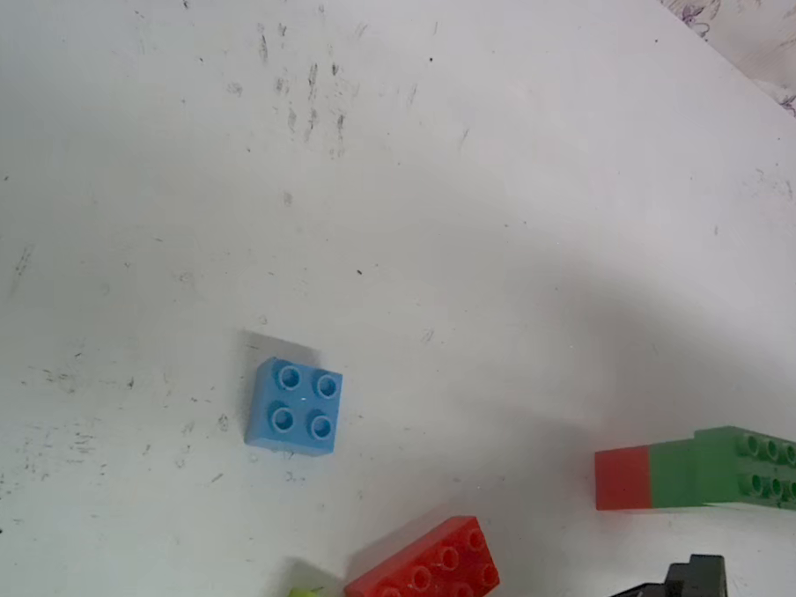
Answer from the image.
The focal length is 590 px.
To grasp the small blue square brick, the gripper must open about 3.5cm.
